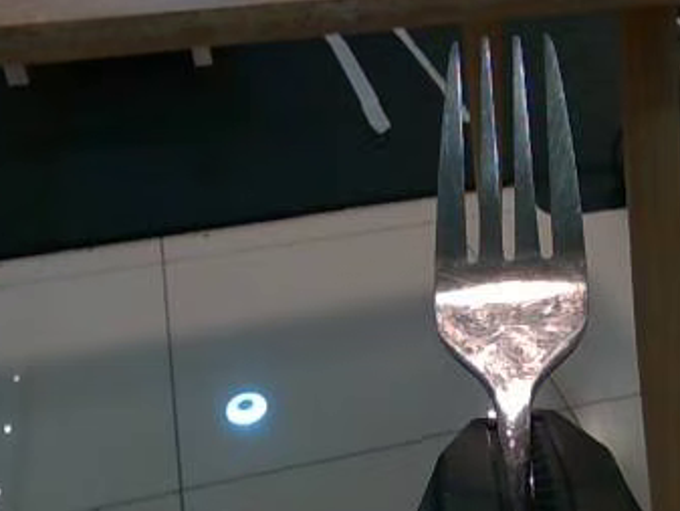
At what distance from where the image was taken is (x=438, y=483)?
0.082m

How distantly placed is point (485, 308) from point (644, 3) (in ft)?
1.429

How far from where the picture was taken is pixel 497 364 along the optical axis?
11.1 centimetres

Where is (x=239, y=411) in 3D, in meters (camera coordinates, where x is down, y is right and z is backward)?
(0.225, -0.145, -1.190)

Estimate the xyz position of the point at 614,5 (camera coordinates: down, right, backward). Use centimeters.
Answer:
(-14.9, 16.4, -49.0)

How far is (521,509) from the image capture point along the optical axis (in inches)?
3.14

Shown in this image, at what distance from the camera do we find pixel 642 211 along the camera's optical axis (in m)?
0.694

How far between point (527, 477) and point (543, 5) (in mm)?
438

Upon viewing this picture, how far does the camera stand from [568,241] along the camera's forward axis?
131 millimetres

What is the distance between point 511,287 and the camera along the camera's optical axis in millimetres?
122

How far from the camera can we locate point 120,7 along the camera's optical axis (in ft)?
1.467

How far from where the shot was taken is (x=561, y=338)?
11.6cm

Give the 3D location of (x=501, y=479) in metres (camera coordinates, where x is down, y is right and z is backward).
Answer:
(0.023, 0.017, -0.083)

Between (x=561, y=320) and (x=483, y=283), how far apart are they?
1.3 cm

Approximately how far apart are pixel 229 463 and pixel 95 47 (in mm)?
773

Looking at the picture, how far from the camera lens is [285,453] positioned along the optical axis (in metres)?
1.121
